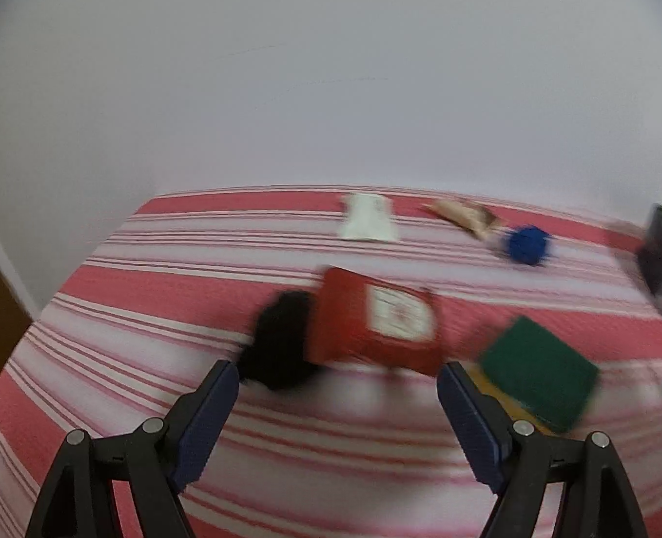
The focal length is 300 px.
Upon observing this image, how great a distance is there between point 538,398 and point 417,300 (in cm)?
8.5

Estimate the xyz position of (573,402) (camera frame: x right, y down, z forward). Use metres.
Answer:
(0.118, 0.063, 0.100)

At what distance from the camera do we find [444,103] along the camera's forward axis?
11.14 inches

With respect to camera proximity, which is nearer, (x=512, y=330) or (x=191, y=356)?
(x=512, y=330)

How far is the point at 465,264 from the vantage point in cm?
23.2

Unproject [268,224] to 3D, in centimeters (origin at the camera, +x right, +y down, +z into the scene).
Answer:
(-6.3, -4.6, 30.1)

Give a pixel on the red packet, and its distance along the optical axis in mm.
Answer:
(377, 326), 141 mm

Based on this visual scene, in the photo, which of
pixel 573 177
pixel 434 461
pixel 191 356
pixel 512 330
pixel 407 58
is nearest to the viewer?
pixel 434 461

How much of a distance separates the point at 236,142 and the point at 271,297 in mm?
248

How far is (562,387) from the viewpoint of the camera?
0.108 m

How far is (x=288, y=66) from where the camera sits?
285mm

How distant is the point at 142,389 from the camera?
0.153 m

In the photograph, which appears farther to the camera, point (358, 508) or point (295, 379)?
point (295, 379)

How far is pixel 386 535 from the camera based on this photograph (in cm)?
8.9

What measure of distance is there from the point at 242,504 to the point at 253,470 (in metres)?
0.019

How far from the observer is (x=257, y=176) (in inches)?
15.12

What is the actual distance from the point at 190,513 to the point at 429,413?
0.437 ft

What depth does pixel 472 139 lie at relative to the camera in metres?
0.302
